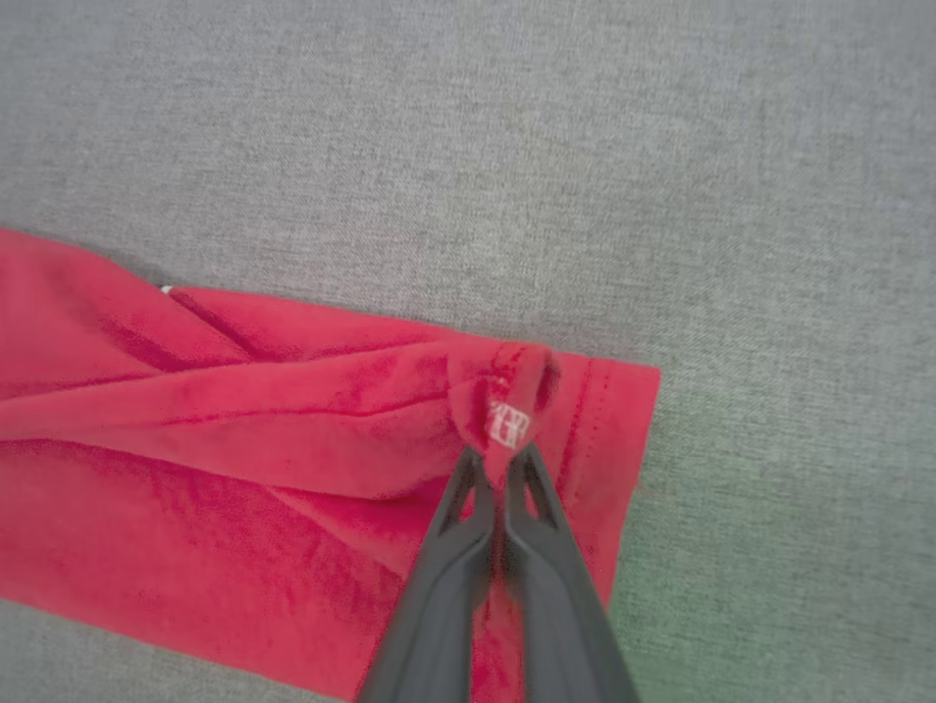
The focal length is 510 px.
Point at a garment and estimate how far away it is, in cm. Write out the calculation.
Location: (153, 457)
Endpoints: (167, 647), (245, 294)
Span in the image = √((245 − 167)² + (647 − 294)²) = 362 px
True span ≈ 10.5 cm
Distance = focal length × true span ÷ span in the image = 510 × 10.5 ÷ 362 = 14.8 cm
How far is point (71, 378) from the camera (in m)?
0.141
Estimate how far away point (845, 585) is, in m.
0.131
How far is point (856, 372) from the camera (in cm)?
13.7
